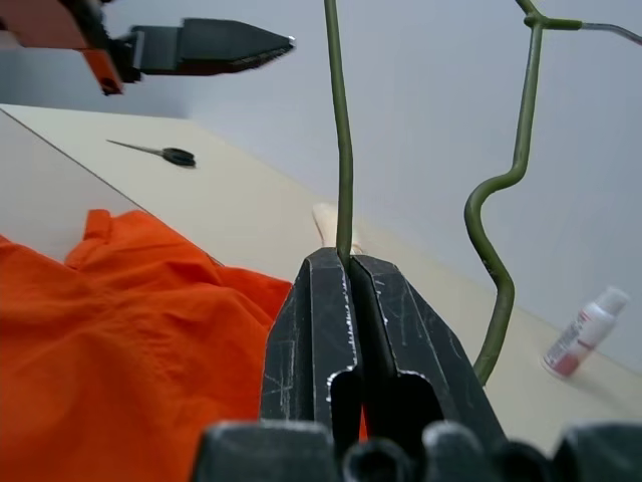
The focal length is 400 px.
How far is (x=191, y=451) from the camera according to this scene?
0.207 metres

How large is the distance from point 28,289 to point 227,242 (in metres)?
0.226

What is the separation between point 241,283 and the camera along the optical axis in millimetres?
362

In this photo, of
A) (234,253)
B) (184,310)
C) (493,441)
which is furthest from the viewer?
(234,253)

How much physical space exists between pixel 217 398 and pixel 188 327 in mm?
55

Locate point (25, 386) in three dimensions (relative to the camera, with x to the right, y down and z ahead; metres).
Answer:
(-0.156, 0.079, 0.211)

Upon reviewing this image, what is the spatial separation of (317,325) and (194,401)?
0.651ft

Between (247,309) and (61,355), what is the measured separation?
0.413 ft

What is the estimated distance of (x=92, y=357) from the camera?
0.765 ft

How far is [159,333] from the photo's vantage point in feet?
0.855

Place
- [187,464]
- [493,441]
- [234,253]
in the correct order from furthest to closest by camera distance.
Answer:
[234,253] → [187,464] → [493,441]

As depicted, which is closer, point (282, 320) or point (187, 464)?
point (282, 320)

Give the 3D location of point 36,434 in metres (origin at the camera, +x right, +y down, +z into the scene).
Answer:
(-0.136, 0.095, 0.192)

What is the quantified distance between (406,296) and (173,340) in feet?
0.738

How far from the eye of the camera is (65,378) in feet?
0.720

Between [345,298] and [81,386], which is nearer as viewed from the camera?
[345,298]

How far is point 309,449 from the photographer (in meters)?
0.046

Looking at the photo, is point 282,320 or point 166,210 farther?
point 166,210

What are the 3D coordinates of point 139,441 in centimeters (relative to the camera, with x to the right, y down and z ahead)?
(-9.1, 10.5, 20.4)

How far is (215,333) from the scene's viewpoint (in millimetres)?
274

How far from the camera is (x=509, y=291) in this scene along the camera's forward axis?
96 millimetres

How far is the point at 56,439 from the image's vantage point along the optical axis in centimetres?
19.3

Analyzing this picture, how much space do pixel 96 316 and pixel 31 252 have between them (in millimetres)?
81
